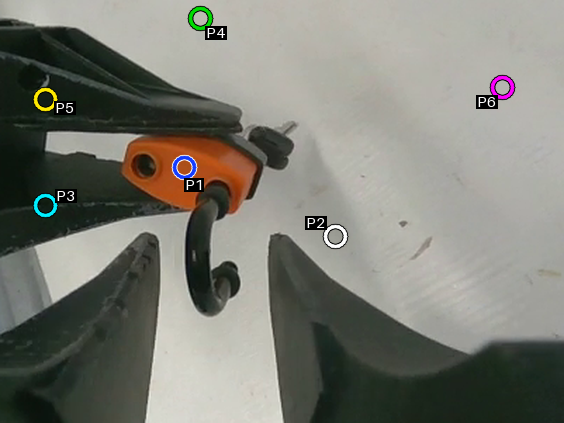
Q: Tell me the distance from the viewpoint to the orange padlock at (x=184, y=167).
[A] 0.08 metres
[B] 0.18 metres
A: B
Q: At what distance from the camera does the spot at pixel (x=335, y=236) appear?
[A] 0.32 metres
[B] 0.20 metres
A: A
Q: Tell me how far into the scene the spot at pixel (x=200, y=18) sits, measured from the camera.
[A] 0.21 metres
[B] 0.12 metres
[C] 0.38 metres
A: C
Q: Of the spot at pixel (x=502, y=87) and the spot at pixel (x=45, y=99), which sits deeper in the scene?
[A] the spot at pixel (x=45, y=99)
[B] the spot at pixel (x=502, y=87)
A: B
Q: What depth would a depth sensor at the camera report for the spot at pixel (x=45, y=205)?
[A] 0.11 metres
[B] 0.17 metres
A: B
